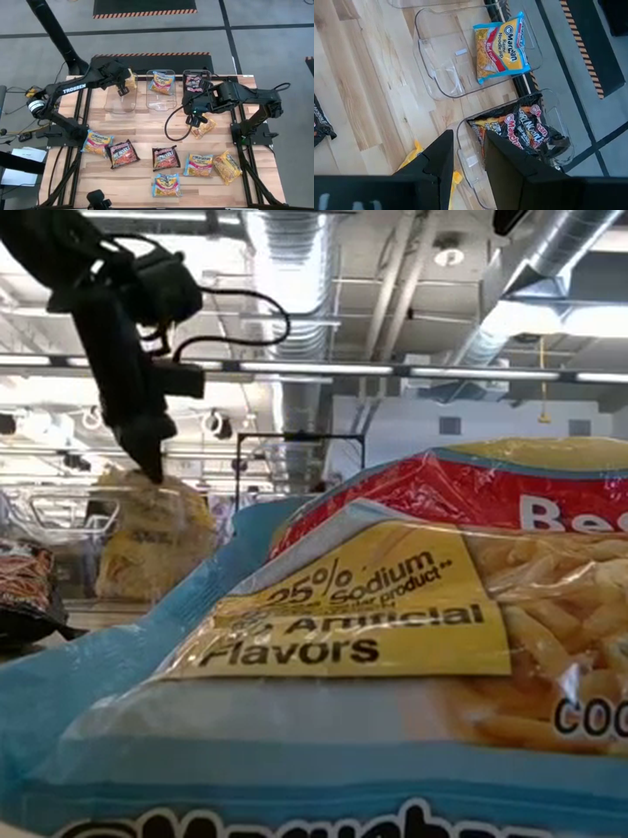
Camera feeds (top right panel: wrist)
How far ahead, along the approach direction, is the black-red packet at pixel x=519, y=131 from the gripper fingers? (in meters) Tell me briefly. -> 0.265 m or so.
Relative to my gripper, is the black-red packet at pixel x=519, y=131 on the left or the right? Tell me briefly. -> right
